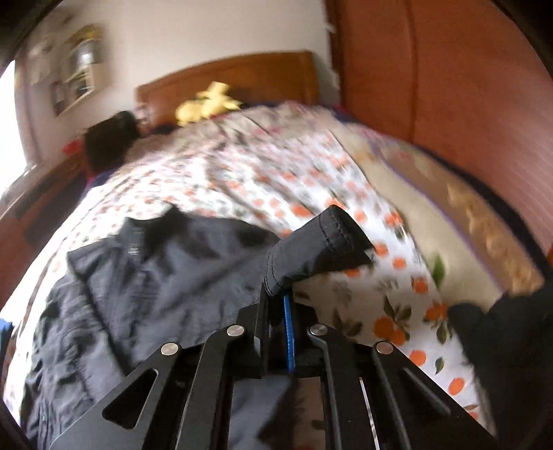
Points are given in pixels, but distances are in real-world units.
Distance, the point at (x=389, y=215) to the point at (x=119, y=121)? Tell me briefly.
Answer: Straight line: 67.0 inches.
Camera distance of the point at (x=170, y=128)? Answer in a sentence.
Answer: Its depth is about 50.3 inches.
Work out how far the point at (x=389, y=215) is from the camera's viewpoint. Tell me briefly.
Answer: Somewhere near 12.4 inches.
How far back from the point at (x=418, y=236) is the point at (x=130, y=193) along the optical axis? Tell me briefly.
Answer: 13.3 inches, approximately.
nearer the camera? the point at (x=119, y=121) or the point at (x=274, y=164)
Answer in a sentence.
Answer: The point at (x=274, y=164) is closer to the camera.
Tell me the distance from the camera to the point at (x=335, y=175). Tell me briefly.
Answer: 18.5 inches or so.
